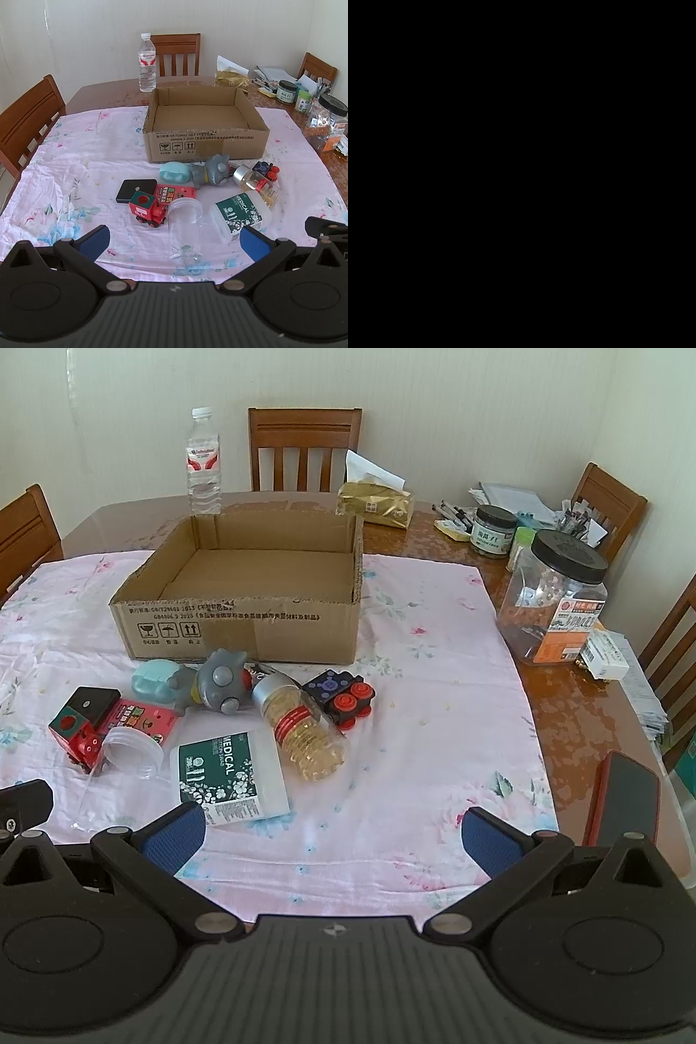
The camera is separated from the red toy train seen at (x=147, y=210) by 11.0 inches.
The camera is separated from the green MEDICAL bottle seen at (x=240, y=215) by 10.8 inches.
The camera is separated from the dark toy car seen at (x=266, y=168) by 14.2 inches.
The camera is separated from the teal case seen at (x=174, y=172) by 14.3 inches.
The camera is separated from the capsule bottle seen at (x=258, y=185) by 12.4 inches.
